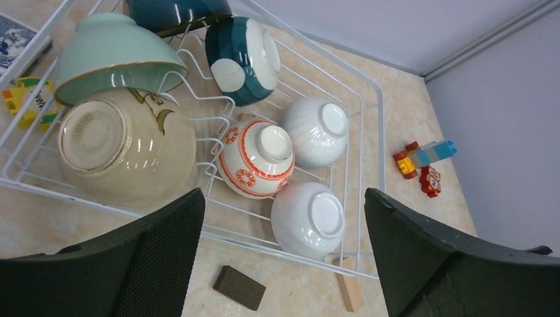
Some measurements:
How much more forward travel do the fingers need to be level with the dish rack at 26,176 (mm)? 84 mm
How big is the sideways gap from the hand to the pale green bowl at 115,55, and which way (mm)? left 136 mm
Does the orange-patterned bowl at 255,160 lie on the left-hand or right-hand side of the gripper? left
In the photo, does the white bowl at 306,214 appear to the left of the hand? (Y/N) N
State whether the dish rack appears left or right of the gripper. left
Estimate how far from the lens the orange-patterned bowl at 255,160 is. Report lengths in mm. 343 mm
